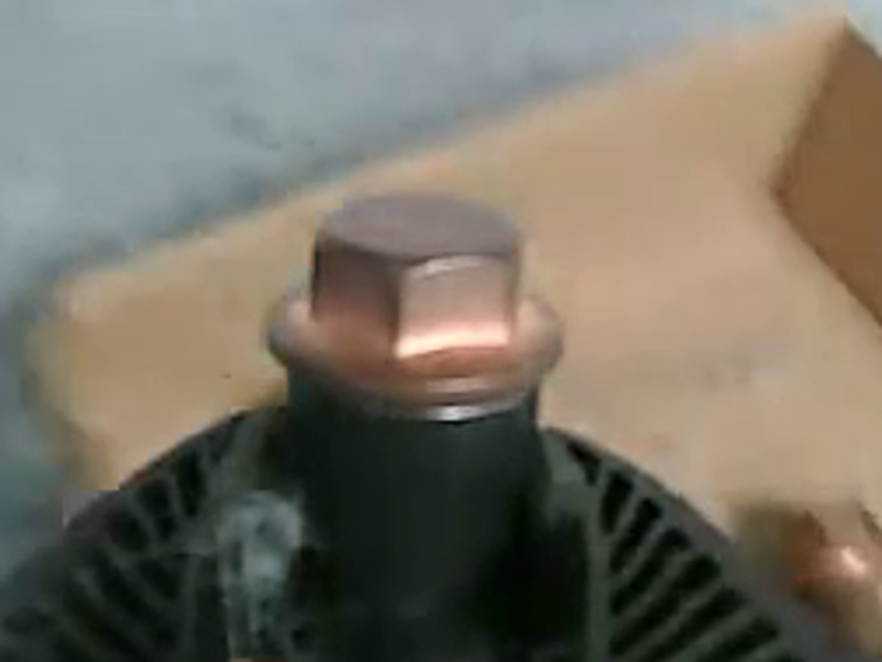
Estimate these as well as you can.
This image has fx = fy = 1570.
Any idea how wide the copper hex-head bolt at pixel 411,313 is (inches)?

about 0.7 inches

